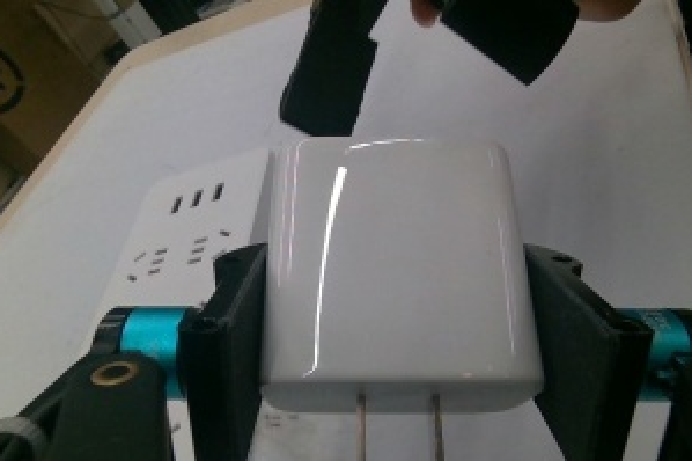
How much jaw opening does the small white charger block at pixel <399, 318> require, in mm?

Around 49 millimetres.

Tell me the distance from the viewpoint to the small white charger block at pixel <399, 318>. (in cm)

Around 9 centimetres.

